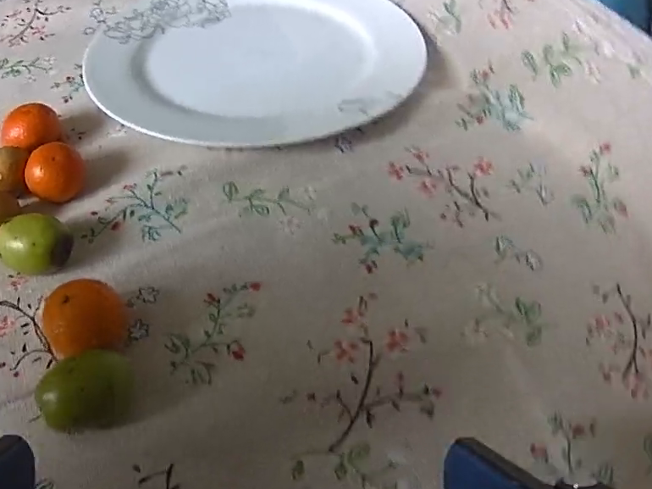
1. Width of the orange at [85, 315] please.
3.5 cm.
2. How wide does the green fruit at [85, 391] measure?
3.7 cm.
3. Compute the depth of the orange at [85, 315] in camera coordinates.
23.4 cm.
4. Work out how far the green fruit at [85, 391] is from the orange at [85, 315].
3.1 cm.
